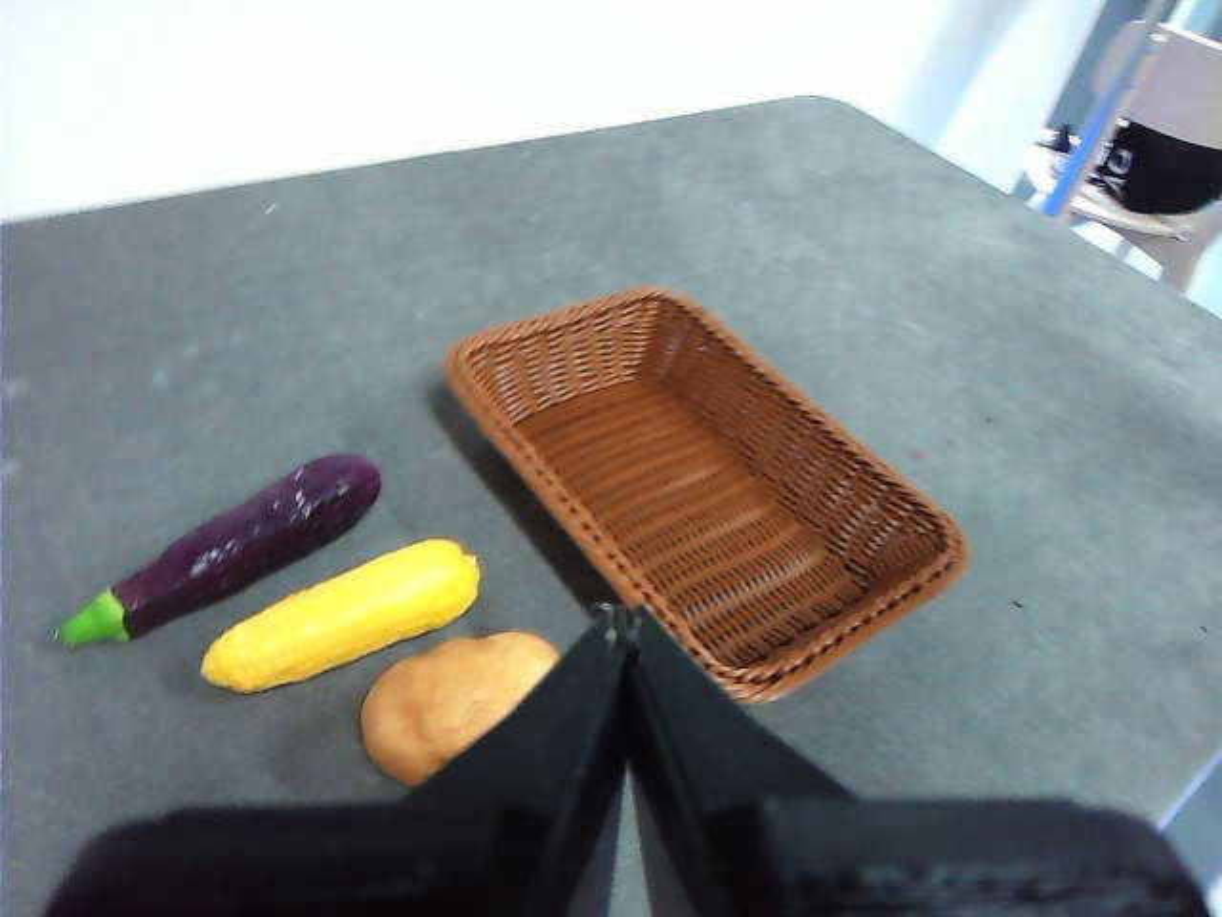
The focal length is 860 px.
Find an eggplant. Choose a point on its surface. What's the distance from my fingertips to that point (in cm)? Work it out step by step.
Where the fingertips would meet: pixel (625, 635), depth ≈ 13.3 cm
Eggplant: pixel (237, 545), depth ≈ 44.6 cm
Ahead = object depth − fingertip depth = 44.6 − 13.3 = 31.3 cm
Right of the fingertips ≈ -19.9 cm
Down from the fingertips ≈ 1.7 cm
Distance = √(ahead² + right² + down²) = √(31.3² + (-19.9)² + 1.7²) = 37.1 cm
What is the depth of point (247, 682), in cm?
40.5
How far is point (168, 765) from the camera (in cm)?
39.0
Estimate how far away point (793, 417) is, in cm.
55.2
